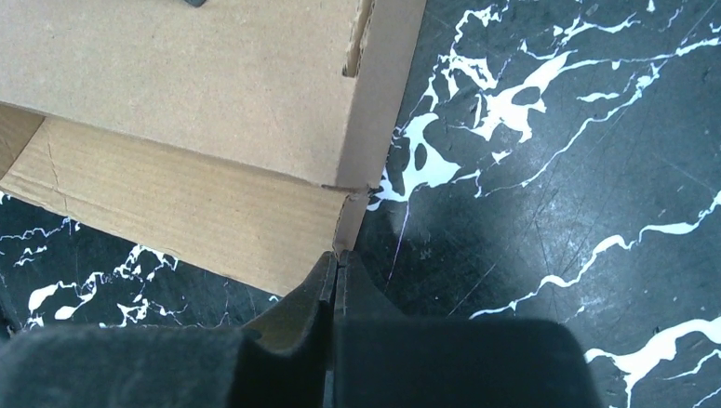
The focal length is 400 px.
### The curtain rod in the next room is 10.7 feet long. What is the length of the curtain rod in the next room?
10.7 feet

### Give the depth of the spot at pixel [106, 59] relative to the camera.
12.7 cm

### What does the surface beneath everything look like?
Black with white marble-like veins

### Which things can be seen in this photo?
A cardboard box, gripper fingers and a marbled surface

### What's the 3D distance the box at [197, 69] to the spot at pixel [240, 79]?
1.5 cm

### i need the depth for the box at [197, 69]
12.0 cm

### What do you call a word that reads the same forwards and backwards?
A palindrome

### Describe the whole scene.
A brown cardboard box sits on a black surface with white marble-like veins. The dark fingers of a gripper reach in from the bottom edge, with their tips near a corner of the box. A small part of a dark object shows at the top edge.

